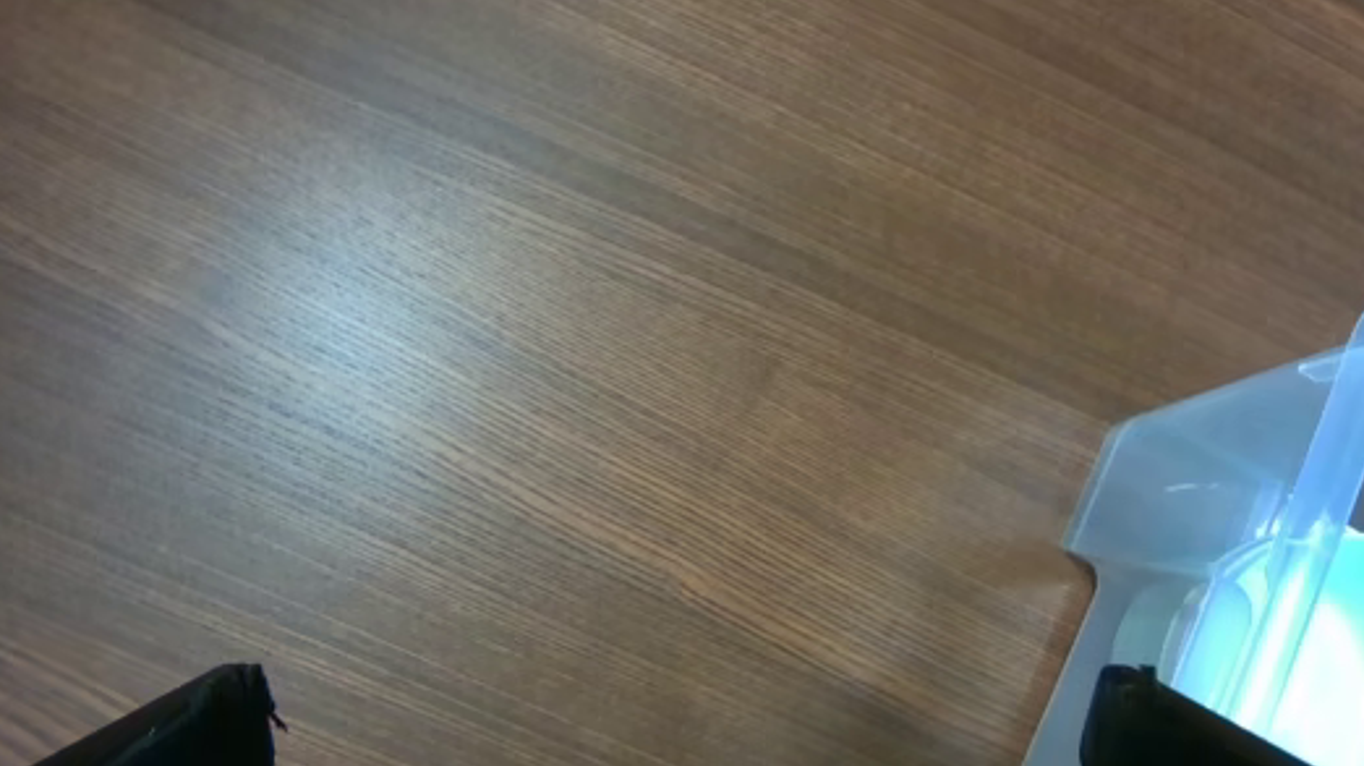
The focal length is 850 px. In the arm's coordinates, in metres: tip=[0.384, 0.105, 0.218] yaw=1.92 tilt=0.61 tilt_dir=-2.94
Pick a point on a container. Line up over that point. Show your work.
Container: at (1294, 534)
Where the gripper would land: (615, 585)
Offset right in the picture: about 0.167 m
Offset up in the picture: about 0.021 m
Picture right, in the arm's axes = (cos(yaw), sin(yaw)) = (cos(1.92), sin(1.92)) = (-0.342, 0.940)
Picture up, in the arm's axes = (-sin(yaw), cos(yaw)) = (-0.940, -0.342)
Move = offset right * picture right + offset up * picture up = 0.167 * (-0.342, 0.940) + 0.021 * (-0.940, -0.342) = (-0.077, 0.150) m
New position = tip + move = (0.384, 0.105) + (-0.077, 0.150) = (0.307, 0.255) m
Distance to move = sqrt((-0.077)^2 + 0.150^2) = 0.169 m
Lined up to begin with (within 0.02 m)? 0.169 >= 0.02, so no
